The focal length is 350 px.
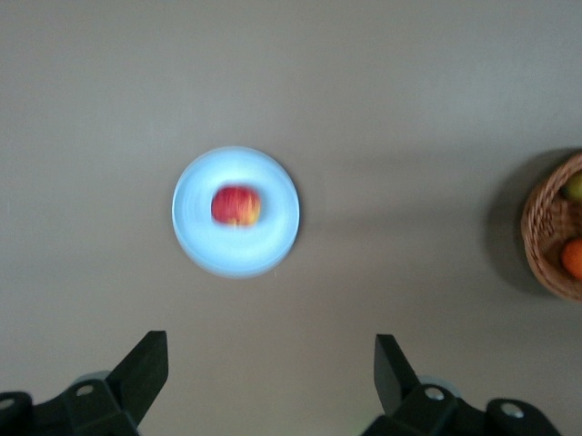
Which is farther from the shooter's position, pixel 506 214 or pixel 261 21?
pixel 506 214

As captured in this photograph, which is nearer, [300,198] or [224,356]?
[300,198]

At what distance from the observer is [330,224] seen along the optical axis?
577 millimetres

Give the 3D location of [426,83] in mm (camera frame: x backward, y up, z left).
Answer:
(-528, 209, -201)

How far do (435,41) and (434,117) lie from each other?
0.358 feet

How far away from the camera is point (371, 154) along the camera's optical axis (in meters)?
0.55

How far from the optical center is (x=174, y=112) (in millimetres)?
541

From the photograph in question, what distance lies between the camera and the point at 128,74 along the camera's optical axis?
1.739 ft

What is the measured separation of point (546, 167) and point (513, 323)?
271mm

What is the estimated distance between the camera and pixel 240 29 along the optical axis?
51.6cm

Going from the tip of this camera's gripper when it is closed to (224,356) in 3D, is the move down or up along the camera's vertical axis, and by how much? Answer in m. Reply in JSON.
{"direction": "down", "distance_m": 0.180}

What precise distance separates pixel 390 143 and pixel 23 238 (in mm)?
625

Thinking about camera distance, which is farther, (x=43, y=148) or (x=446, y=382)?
(x=446, y=382)

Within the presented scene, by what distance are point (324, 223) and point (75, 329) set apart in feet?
1.57

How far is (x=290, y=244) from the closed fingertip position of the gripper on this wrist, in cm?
39.6

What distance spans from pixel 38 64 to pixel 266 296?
0.51 metres

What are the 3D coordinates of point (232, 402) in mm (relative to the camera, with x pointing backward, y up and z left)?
(-651, -337, 114)

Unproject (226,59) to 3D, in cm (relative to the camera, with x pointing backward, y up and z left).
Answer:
(-52.4, 24.3, 10.0)

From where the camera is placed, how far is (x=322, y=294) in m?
0.60

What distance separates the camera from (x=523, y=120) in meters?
0.54

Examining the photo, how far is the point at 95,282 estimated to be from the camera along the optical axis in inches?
23.76

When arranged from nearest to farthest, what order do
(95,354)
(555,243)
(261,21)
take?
(261,21) → (555,243) → (95,354)

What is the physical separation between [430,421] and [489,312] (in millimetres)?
607

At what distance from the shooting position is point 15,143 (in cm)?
55.4

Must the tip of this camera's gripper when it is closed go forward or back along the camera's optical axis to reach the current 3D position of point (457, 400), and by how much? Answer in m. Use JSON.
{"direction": "back", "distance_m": 0.060}

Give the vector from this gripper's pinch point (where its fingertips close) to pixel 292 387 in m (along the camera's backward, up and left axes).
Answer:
(-0.478, -0.241, -0.008)

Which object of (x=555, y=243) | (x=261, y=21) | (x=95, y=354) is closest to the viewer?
(x=261, y=21)
